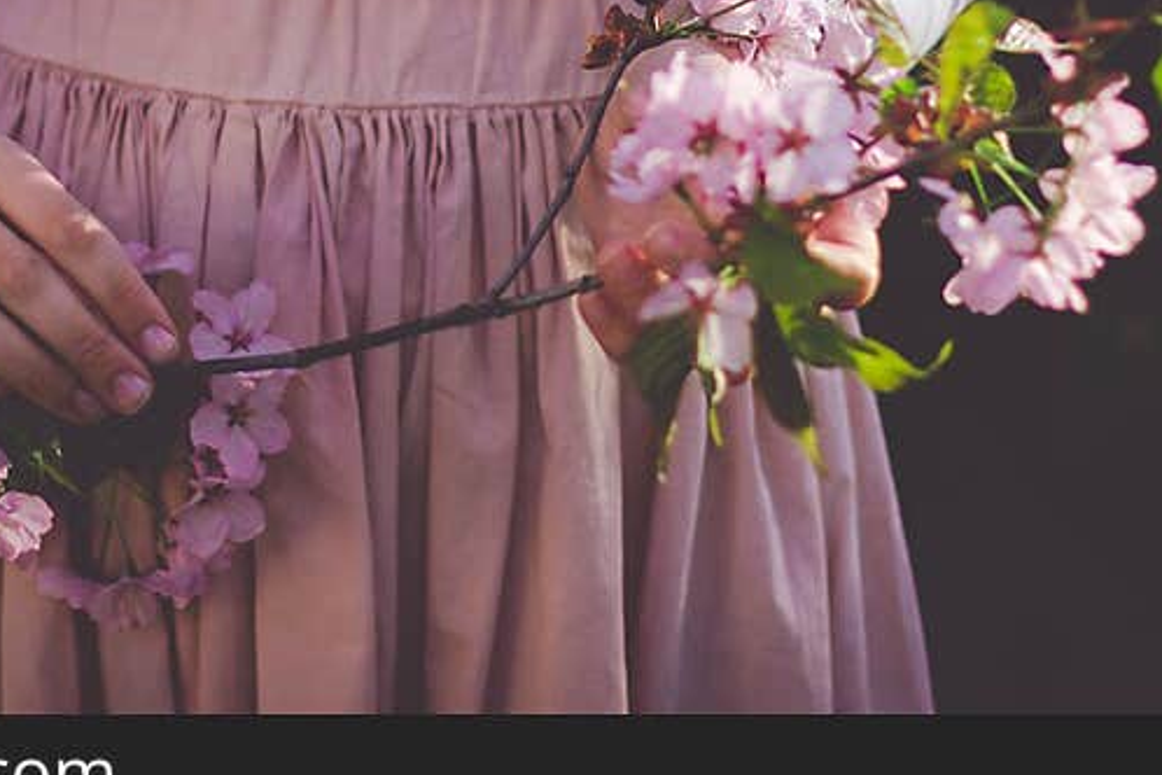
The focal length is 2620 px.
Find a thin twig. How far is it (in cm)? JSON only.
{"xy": [395, 332], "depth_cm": 96.4}
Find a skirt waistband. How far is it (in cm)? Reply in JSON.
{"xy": [299, 29], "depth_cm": 109.2}
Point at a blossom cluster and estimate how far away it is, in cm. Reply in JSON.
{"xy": [829, 80], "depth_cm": 88.6}
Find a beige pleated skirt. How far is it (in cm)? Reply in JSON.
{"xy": [390, 447], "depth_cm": 108.5}
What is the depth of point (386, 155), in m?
1.088
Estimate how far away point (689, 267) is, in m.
0.871
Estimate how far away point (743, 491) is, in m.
1.127
